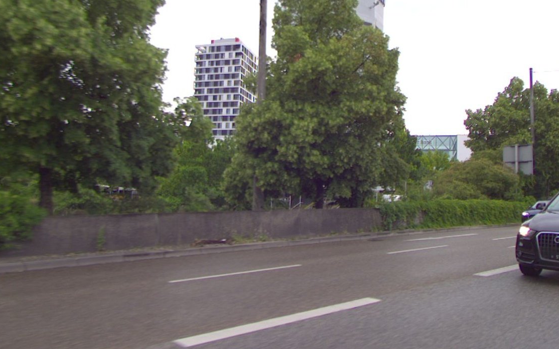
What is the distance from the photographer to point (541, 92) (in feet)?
136

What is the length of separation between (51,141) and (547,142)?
37124mm

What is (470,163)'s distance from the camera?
30603 mm

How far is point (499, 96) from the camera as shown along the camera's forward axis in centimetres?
4173

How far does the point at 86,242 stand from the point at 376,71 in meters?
11.8

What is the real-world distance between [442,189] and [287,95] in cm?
1139

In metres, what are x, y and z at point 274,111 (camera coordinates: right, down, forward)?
(-0.16, -1.97, 16.20)

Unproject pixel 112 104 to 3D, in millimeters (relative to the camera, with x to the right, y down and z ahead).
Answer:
(-4633, -1865, 13604)

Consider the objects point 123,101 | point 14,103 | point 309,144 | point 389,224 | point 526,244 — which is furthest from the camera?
point 389,224

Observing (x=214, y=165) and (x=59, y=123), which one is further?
(x=214, y=165)

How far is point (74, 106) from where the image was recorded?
12620mm

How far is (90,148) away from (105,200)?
353 cm

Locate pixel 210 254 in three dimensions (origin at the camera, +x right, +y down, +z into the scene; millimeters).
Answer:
(-1663, 1846, 11866)

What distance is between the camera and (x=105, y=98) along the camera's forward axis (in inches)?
432

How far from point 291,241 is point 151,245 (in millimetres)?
4192

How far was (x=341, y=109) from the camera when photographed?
1648cm

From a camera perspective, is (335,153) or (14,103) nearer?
(14,103)

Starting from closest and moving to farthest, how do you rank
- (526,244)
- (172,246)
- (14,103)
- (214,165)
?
(526,244) < (14,103) < (172,246) < (214,165)

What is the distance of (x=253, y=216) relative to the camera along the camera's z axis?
1447 cm

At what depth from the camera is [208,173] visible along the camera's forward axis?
59.2 metres

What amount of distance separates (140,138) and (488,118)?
35.9m

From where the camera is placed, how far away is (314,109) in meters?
16.7

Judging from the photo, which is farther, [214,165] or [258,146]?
[214,165]
